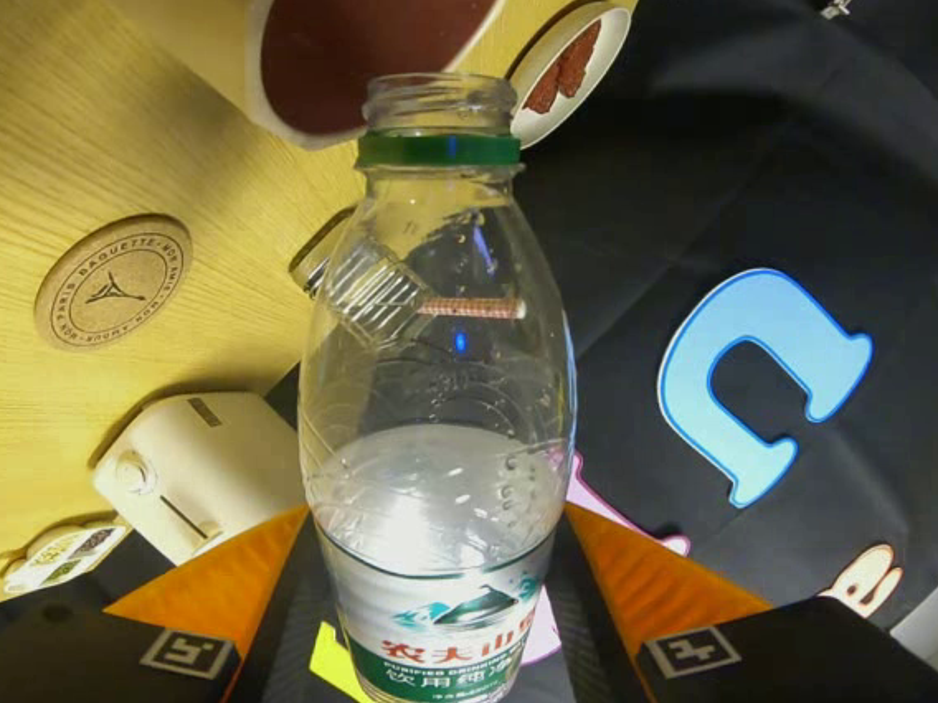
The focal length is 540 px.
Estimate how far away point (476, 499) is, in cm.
9.6
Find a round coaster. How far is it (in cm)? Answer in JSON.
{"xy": [111, 281], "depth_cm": 23.5}
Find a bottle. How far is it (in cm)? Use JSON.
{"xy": [438, 403], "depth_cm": 9.5}
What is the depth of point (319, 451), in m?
0.103
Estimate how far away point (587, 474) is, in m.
0.649
